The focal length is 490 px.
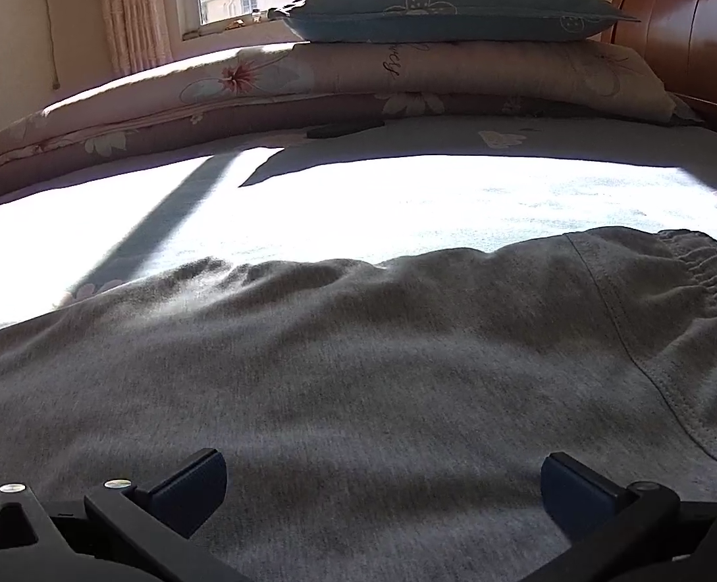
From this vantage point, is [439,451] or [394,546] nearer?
[394,546]

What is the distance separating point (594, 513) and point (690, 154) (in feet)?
2.275

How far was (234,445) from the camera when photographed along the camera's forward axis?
170 mm

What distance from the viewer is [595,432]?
15.1 cm

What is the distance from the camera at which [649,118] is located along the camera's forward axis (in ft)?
2.630

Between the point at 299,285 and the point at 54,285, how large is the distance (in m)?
0.259

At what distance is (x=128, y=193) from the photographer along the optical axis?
64.0 centimetres

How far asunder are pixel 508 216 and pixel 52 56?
2.769 metres

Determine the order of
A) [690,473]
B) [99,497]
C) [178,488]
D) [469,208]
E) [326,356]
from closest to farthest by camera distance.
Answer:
[99,497] → [178,488] → [690,473] → [326,356] → [469,208]

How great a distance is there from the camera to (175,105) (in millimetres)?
982

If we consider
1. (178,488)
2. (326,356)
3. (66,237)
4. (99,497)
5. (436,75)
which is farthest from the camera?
(436,75)

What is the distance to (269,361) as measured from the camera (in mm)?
214

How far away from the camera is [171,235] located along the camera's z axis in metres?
0.448

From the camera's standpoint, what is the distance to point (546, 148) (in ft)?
1.955

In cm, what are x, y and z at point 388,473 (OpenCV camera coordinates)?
(0.9, 5.8, 14.8)

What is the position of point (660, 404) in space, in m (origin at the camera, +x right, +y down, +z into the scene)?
(0.111, 0.040, 0.153)

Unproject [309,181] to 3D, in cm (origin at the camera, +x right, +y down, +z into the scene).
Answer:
(-5.4, -12.1, 53.4)

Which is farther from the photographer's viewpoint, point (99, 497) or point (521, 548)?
point (521, 548)

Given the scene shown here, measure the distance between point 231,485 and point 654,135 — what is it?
2.732 feet

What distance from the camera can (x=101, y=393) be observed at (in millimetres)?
212

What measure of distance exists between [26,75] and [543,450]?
274.0 cm

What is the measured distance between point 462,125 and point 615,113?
333 mm
